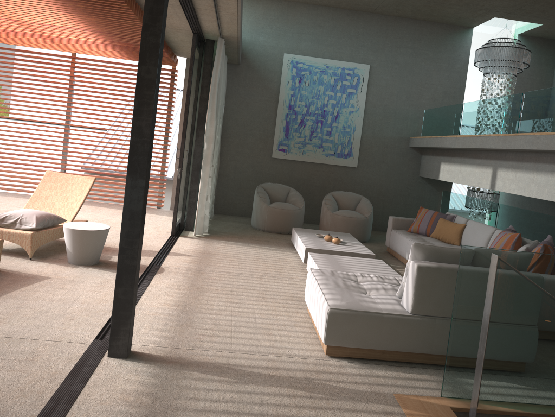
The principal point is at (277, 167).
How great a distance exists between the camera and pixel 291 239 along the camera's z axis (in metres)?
7.40

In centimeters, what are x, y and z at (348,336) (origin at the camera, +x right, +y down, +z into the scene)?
(50, 119, 338)

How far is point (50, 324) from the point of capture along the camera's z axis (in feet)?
11.4

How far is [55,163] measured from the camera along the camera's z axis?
921 centimetres

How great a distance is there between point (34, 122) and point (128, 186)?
1658cm

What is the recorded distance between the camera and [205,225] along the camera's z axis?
726cm

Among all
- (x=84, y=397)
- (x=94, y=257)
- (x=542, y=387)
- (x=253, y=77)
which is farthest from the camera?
(x=253, y=77)

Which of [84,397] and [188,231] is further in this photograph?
[188,231]

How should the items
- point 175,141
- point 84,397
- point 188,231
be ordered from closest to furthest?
point 84,397, point 188,231, point 175,141

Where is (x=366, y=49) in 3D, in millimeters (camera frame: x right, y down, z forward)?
(1771, -2351, 9516)

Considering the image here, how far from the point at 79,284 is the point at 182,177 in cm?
309

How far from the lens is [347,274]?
167 inches

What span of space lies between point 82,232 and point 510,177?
544 cm

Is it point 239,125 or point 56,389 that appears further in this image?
point 239,125

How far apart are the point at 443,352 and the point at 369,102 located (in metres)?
6.71

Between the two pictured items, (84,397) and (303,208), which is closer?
(84,397)

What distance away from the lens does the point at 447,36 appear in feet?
31.6

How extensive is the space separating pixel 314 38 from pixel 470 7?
9.38 feet

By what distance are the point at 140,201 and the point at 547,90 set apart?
16.7 ft

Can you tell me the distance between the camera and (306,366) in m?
3.24

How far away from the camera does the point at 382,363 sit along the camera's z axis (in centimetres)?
344

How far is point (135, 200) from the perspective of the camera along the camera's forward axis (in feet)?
9.86

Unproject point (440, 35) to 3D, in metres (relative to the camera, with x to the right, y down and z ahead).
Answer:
(3.28, -2.66, 9.62)
